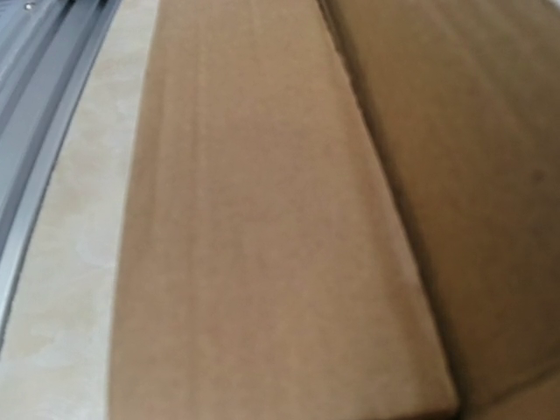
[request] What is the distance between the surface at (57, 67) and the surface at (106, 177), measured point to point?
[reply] 11.5 centimetres.
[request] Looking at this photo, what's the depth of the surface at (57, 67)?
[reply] 27.0 centimetres.
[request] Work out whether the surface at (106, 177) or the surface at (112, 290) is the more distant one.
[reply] The surface at (106, 177).
